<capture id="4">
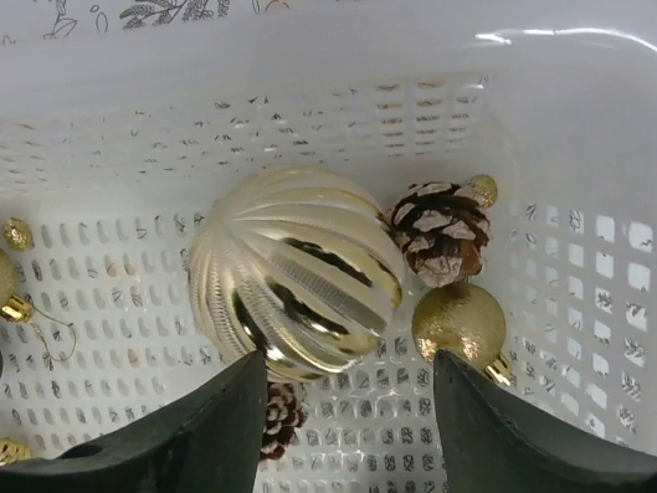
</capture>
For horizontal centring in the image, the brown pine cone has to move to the left.
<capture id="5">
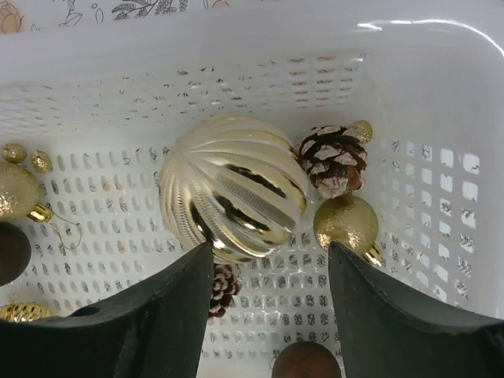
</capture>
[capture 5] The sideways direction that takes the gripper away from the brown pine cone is left.
